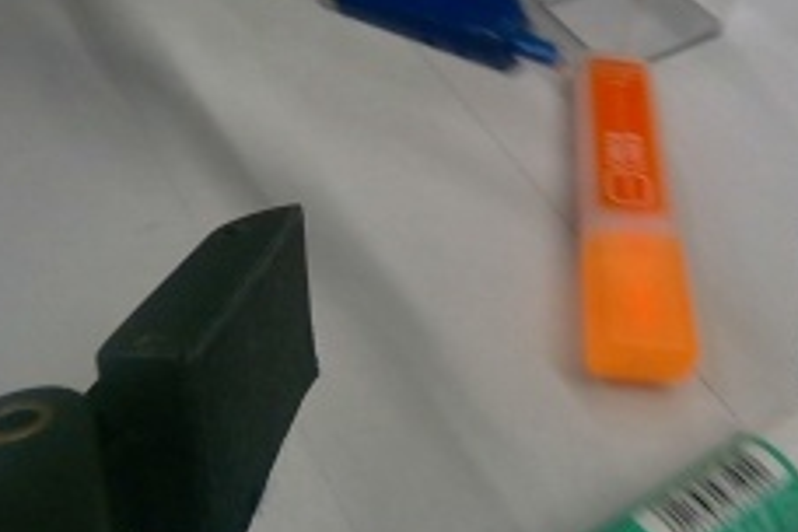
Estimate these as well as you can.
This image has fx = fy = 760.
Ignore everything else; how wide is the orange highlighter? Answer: 0.025 m.
